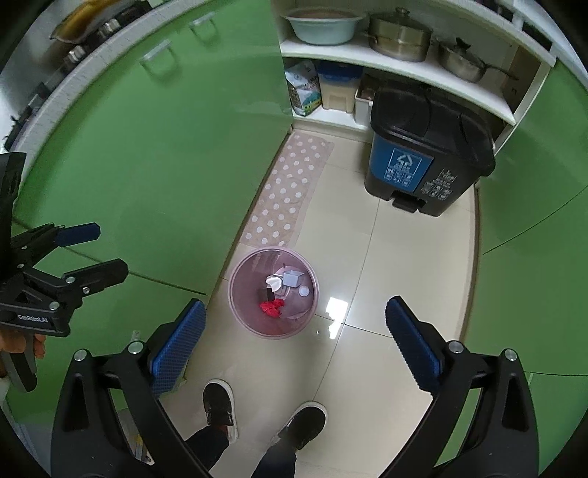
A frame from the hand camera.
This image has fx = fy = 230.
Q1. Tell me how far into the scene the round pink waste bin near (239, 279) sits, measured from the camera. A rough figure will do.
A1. About 532 mm from the camera.

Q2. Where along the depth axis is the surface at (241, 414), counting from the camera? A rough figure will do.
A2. About 624 mm.

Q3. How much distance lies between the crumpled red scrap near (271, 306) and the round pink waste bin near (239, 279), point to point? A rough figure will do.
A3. 128 mm

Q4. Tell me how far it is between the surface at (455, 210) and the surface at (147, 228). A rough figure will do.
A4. roughly 1052 mm

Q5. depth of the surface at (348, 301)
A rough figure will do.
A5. The depth is 723 mm.

